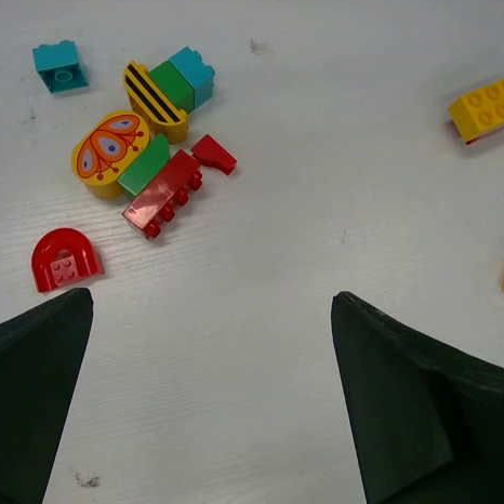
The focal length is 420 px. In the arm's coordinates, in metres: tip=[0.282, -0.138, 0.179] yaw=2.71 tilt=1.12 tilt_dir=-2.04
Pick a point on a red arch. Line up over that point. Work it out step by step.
Red arch: pixel (63, 257)
Going straight down, the gripper lands at: (198, 325)
Offset right in the image ≈ -0.098 m
Offset up in the image ≈ 0.046 m
Image right, in the arm's axes = (cos(yaw), sin(yaw)) = (cos(2.71), sin(2.71)) = (-0.908, 0.418)
Image up, in the arm's axes = (-sin(yaw), cos(yaw)) = (-0.418, -0.908)
Move = offset right × image right + offset up × image up = -0.098 × (-0.908, 0.418) + 0.046 × (-0.418, -0.908) = (0.070, -0.083) m
New position = tip + move = (0.282, -0.138) + (0.070, -0.083) = (0.352, -0.221) m
Length of the move = √(0.070² + (-0.083)²) = 0.109 m
Lined up to begin with (within 0.02 m)? 0.109 ≥ 0.02, so no
